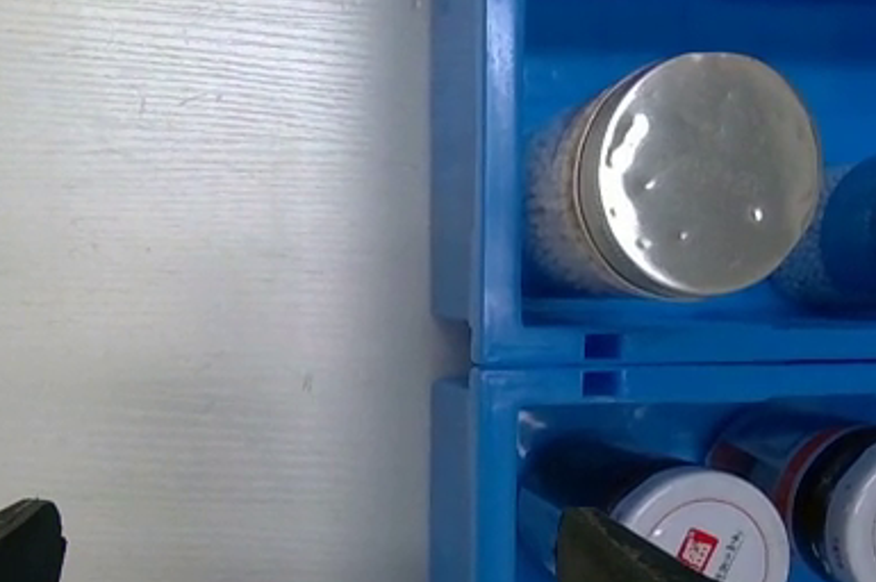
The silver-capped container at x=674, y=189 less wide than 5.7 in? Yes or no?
yes
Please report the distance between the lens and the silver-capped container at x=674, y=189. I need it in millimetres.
Its depth is about 208 mm.
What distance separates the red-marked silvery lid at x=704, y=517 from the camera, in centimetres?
Somewhere near 28.0 cm.
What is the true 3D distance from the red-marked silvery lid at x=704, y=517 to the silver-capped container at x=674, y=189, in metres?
Around 0.117 m, point to point.
